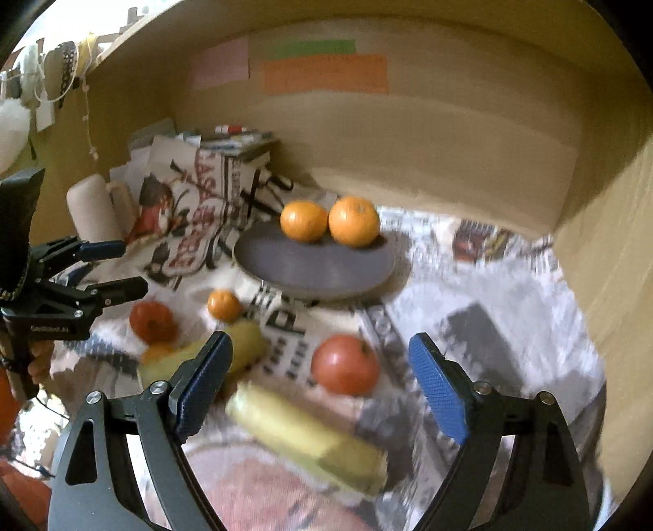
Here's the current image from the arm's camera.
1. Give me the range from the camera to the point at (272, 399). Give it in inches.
Roughly 5.8 in from the viewpoint.
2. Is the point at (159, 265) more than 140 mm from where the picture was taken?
Yes.
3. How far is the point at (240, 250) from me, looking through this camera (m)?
0.294 m or so.
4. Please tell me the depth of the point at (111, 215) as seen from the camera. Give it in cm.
Maybe 32.0 cm.
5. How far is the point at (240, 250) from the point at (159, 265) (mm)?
Best guess: 129 mm.
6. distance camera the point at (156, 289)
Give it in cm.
Depth: 26.7 cm.
